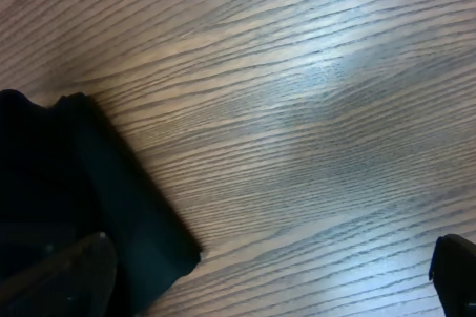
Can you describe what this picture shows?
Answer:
A piece of folded black fabric lies on the left of a brown wood-grain surface, with dark gripper fingers visible at the bottom left and right.
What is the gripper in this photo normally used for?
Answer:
Grasping and picking things up
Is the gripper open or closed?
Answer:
Open
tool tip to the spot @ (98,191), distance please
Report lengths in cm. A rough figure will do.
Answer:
22 cm.
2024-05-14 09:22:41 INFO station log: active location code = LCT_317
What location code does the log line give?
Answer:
LCT_317
